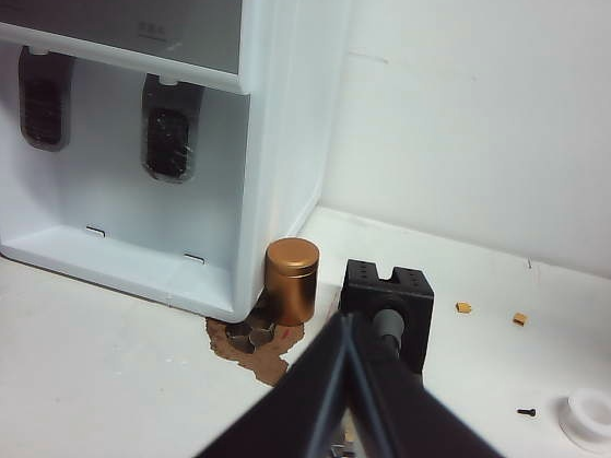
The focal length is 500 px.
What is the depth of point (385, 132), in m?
0.591
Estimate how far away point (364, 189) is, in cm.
62.9
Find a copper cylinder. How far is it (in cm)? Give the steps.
Location: (291, 256)
Opposite edges: (288, 325), (293, 239)
Apparent size = √((293 − 288)² + (325 − 239)²) = 86 px
True size ≈ 7.6 cm
Depth = focal length × true size ÷ apparent size = 500 × 7.6 ÷ 86 = 44.2 cm
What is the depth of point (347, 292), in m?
0.390
